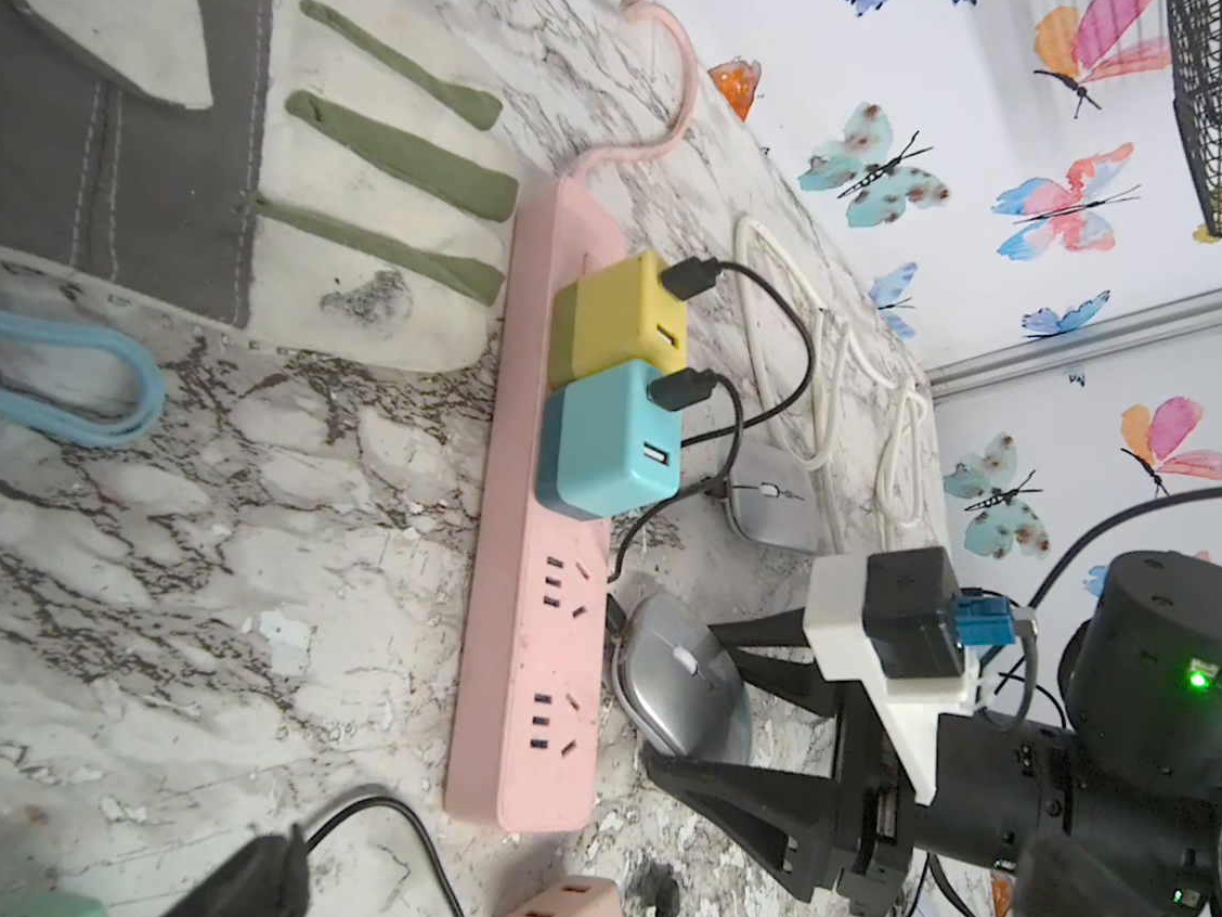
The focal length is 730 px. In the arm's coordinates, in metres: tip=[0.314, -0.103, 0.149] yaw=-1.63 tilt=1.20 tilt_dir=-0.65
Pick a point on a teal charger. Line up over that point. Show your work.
Teal charger: at (611, 434)
Going straight down, the gripper lands at: (171, 834)
Error right in the picture ≈ 0.077 m
Error up in the picture ≈ 0.105 m
Picture right, in the arm's axes = (cos(yaw), sin(yaw)) = (cos(-1.63), sin(-1.63)) = (-0.059, -0.998)
Picture up, in the arm's axes = (-sin(yaw), cos(yaw)) = (0.998, -0.059)
Move = error right · picture right + error up · picture up = 0.077 · (-0.059, -0.998) + 0.105 · (0.998, -0.059) = (0.100, -0.083) m
Target = tip + move = (0.314, -0.103) + (0.100, -0.083) = (0.414, -0.186) m
Length of the move = √(0.100² + (-0.083)²) = 0.130 m
Lined up to begin with (within 0.02 m)? 0.130 ≥ 0.02, so no
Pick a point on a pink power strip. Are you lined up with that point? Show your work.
Pink power strip: at (524, 737)
Going straight down, the gripper lands at: (171, 834)
Error right in the picture ≈ 0.084 m
Error up in the picture ≈ 0.023 m
Picture right, in the arm's axes = (cos(yaw), sin(yaw)) = (cos(-1.63), sin(-1.63)) = (-0.059, -0.998)
Picture up, in the arm's axes = (-sin(yaw), cos(yaw)) = (0.998, -0.059)
Move = error right · picture right + error up · picture up = 0.084 · (-0.059, -0.998) + 0.023 · (0.998, -0.059) = (0.018, -0.085) m
Target = tip + move = (0.314, -0.103) + (0.018, -0.085) = (0.332, -0.188) m
Length of the move = √(0.018² + (-0.085)²) = 0.087 m
Lined up (within 0.02 m)? 0.087 ≥ 0.02, so no
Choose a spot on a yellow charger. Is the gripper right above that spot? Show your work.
Yellow charger: at (619, 321)
Going straight down, the gripper lands at: (171, 834)
Error right in the picture ≈ 0.080 m
Error up in the picture ≈ 0.146 m
Picture right, in the arm's axes = (cos(yaw), sin(yaw)) = (cos(-1.63), sin(-1.63)) = (-0.059, -0.998)
Picture up, in the arm's axes = (-sin(yaw), cos(yaw)) = (0.998, -0.059)
Move = error right · picture right + error up · picture up = 0.080 · (-0.059, -0.998) + 0.146 · (0.998, -0.059) = (0.141, -0.088) m
Target = tip + move = (0.314, -0.103) + (0.141, -0.088) = (0.455, -0.191) m
Length of the move = √(0.141² + (-0.088)²) = 0.166 m
Lined up (within 0.02 m)? 0.166 ≥ 0.02, so no
